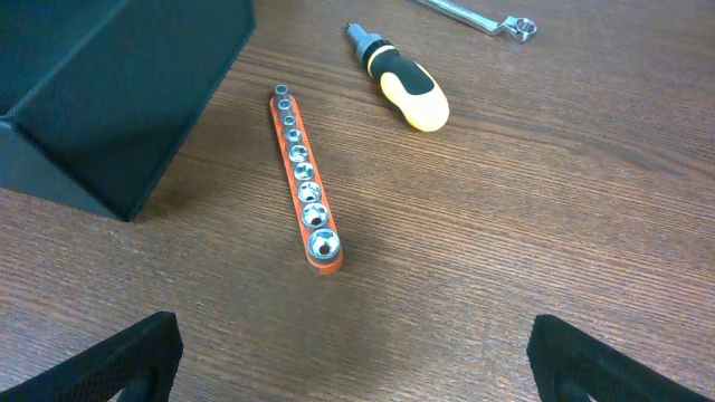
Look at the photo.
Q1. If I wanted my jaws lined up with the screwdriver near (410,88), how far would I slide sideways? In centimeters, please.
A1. right 3.3 cm

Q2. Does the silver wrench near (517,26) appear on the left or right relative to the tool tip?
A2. right

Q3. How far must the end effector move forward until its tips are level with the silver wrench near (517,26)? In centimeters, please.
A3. 24.9 cm

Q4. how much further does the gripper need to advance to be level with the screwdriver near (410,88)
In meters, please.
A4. 0.154 m

